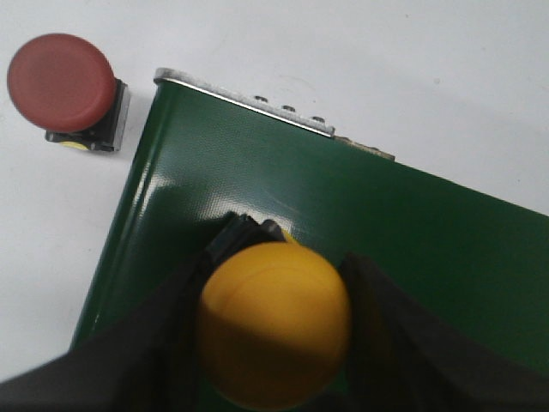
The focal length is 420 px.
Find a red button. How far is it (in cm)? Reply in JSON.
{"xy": [62, 83], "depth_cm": 16.2}
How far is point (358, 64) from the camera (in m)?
0.27
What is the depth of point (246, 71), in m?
0.25
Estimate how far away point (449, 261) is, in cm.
20.0
